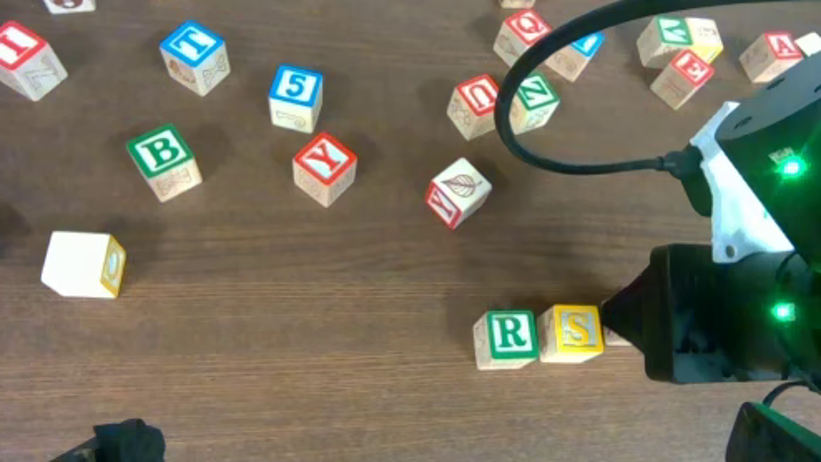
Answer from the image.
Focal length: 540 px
Cropping in from just one edge, from which edge, top or bottom, would the red-edged block near [323, 163] survive longer than the blue block near [193, 42]?

top

For a person standing opposite the camera and facing it, which side of the blue block near [193, 42] is the red-edged block near [323, 163] on from their point of view, right or left?

left

If this photo were mirrored left to right, would the blue block near [193, 42] end up on the right half?

yes

